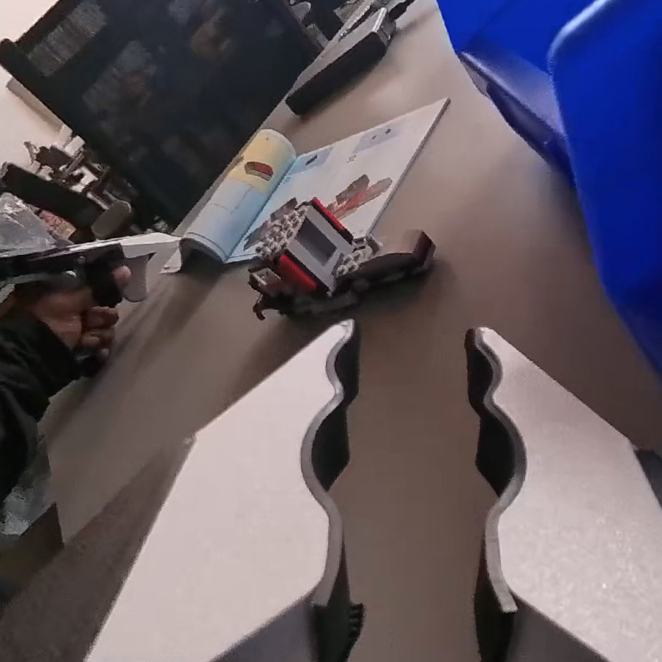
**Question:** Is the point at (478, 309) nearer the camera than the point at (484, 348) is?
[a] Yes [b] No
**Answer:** [b] No

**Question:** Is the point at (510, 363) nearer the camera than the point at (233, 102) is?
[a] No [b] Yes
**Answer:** [b] Yes

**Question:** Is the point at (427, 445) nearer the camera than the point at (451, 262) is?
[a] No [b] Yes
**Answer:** [b] Yes

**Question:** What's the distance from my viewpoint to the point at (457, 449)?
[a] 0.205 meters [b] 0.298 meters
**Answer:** [a] 0.205 meters

